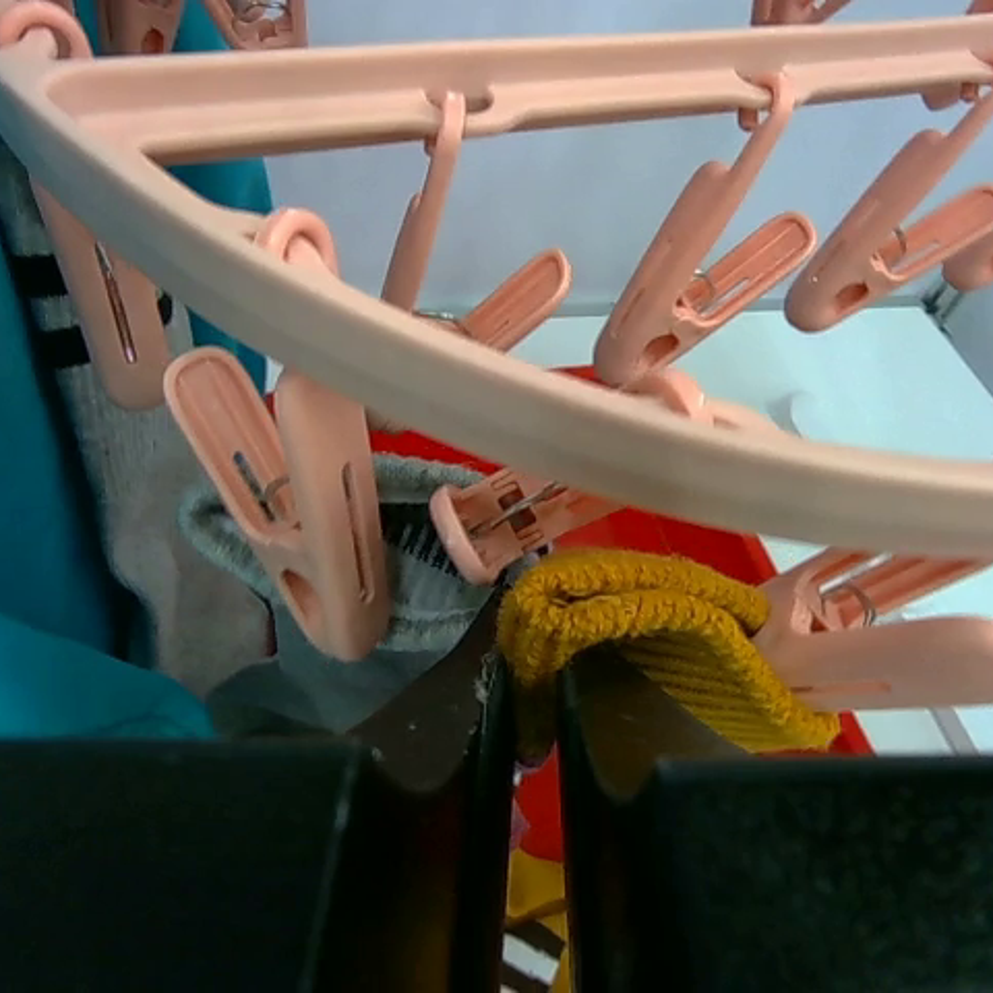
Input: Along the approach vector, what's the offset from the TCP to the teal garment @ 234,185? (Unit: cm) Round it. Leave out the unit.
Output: 19
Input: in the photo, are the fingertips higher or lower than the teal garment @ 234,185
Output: lower
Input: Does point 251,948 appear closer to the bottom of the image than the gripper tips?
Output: yes
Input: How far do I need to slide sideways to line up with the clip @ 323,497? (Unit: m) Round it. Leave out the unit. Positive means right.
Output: -0.03
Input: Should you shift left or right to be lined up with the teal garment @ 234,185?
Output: left
